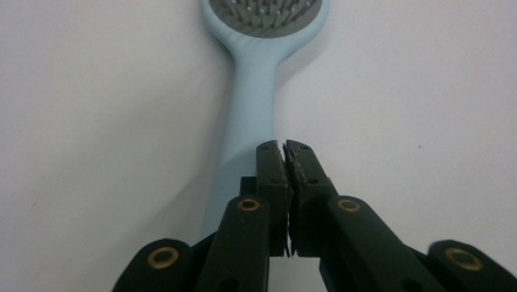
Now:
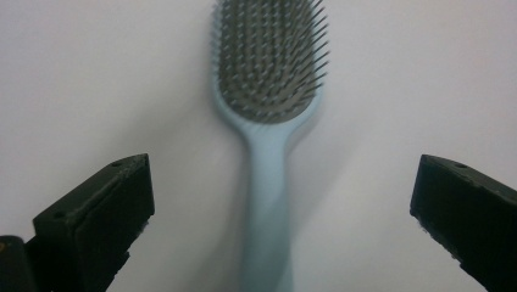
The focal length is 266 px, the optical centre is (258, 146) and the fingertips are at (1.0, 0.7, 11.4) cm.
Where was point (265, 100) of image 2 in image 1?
[259, 9]
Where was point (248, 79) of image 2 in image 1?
out of view
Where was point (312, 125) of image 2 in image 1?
[313, 57]
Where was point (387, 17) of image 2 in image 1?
out of view
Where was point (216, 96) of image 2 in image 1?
[204, 2]
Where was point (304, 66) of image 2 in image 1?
out of view
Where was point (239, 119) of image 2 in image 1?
[227, 29]
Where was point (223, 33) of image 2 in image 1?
out of view
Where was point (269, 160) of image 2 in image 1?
[256, 75]
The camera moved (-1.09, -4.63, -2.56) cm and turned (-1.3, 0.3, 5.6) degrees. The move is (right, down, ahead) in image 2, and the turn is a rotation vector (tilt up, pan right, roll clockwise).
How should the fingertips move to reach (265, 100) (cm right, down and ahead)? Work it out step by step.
In image 1: (259, 9)
Lens distortion: small
Without the rotation = (259, 9) rotated by (1.3, -0.3, -5.6) degrees = (244, 2)
Parallax in y = 2 - 100 = -98 px
Pixels from centre = 2 - 146 = -144 px
Depth = (focal length * move down - pixels from centre * move ahead) / parallax = (266 * (-4.63) - (-144) * (-2.56)) / (-98) = (-1231.58 - 368.64) / (-98) = -1600.22 / (-98) = 16.3 cm
Right of the camera = (x - centre x) * depth / focal length = (265 - 258) * 16.3 / 266 = 0.4 cm
Down from the camera = (y - centre y) * depth / focal length = (100 - 146) * 16.3 / 266 = -2.8 cm
From the fingertips = (right, down, depth) - fingertips = (0.4, -2.8, 16.3) - (1.0, 0.7, 11.4) = (-0.6, -3.5, 4.9) cm
Would the fingertips close on that exact spot? no
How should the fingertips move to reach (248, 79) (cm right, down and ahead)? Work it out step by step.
In image 1: out of view, so can't triangulate
Estimated depth ≈ 16.1 cm
Right of the camera = (x - centre x) * depth / focal length = (248 - 258) * 16.1 / 266 = -0.6 cm
Down from the camera = (y - centre y) * depth / focal length = (79 - 146) * 16.1 / 266 = -4.1 cm
From the fingertips = (right, down, depth) - fingertips = (-0.6, -4.1, 16.1) - (1.0, 0.7, 11.4) = (-1.6, -4.8, 4.7) cm
Would the fingertips close on that exact spot? no
